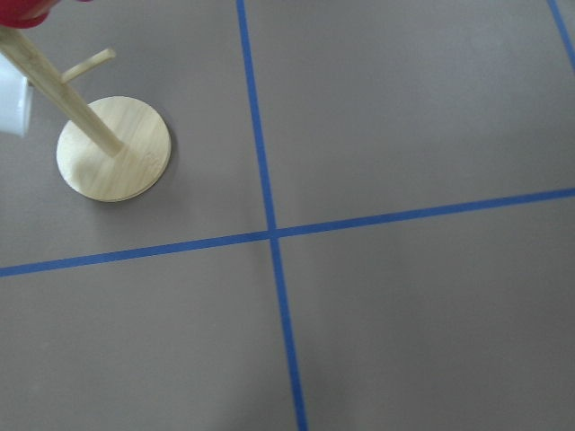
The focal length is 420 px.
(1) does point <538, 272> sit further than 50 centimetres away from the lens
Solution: No
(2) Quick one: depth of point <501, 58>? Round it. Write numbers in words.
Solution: Thirty-eight centimetres
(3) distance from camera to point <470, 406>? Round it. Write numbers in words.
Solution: Thirty-five centimetres
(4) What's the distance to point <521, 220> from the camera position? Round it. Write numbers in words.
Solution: Thirty-six centimetres
